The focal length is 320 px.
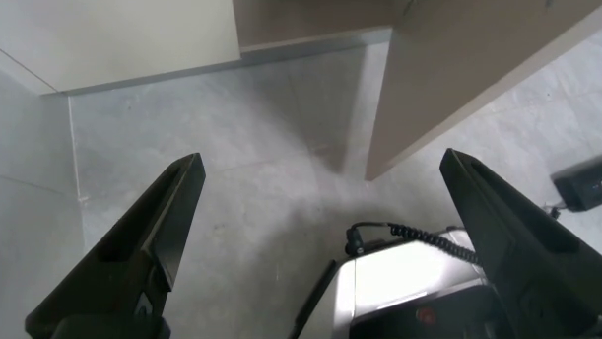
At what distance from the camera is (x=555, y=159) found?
850 mm

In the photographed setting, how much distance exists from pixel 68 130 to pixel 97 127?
5.4cm

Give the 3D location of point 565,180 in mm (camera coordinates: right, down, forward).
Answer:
(671, 29, 819)

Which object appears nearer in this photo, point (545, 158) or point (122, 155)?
point (122, 155)

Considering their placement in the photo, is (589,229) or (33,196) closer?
(33,196)

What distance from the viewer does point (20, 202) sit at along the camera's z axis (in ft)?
1.676

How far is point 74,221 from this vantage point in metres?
0.637

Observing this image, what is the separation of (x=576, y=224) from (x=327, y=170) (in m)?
0.648

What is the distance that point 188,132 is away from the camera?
0.733 metres

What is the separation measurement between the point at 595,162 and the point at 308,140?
0.774 meters

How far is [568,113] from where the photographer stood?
0.889 metres

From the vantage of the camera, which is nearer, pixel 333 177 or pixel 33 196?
pixel 33 196

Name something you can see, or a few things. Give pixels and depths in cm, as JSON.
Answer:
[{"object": "grey tiled floor", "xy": [262, 152], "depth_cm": 74.5}]

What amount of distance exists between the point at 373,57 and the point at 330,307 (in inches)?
24.78

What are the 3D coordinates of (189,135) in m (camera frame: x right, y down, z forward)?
(-0.252, -0.076, 0.731)

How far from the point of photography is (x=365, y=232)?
2.367ft

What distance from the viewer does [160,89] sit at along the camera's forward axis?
0.745 meters

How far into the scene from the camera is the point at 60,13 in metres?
0.454
